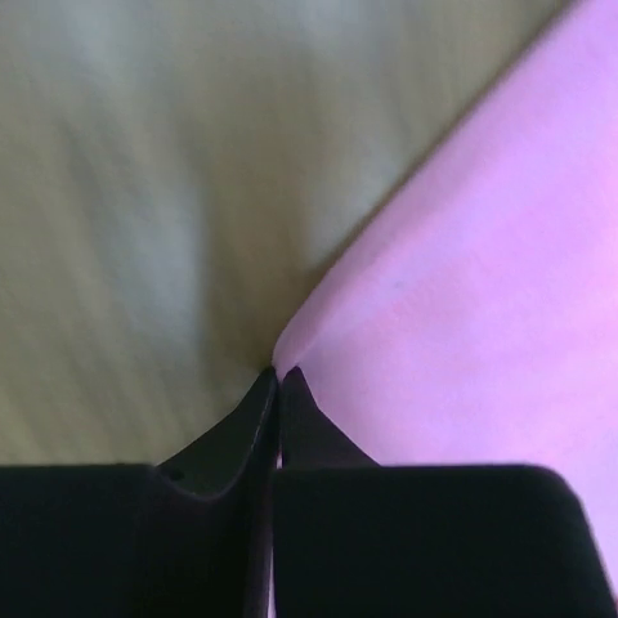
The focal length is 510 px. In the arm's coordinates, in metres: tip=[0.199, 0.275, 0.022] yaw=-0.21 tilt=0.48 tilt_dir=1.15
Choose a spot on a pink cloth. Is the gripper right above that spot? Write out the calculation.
Pink cloth: at (516, 316)
Where the gripper would land: (282, 378)
Offset right in the picture ≈ 0.063 m
Offset up in the picture ≈ 0.020 m
Picture right, in the arm's axes = (cos(yaw), sin(yaw)) = (cos(-0.21), sin(-0.21)) = (0.978, -0.208)
Picture up, in the arm's axes = (-sin(yaw), cos(yaw)) = (0.208, 0.978)
Move = offset right · picture right + offset up · picture up = 0.063 · (0.978, -0.208) + 0.020 · (0.208, 0.978) = (0.066, 0.006) m
Target = tip + move = (0.199, 0.275) + (0.066, 0.006) = (0.265, 0.281) m
Length of the move = √(0.066² + 0.006²) = 0.066 m
Lined up (within 0.02 m)? 0.066 ≥ 0.02, so no
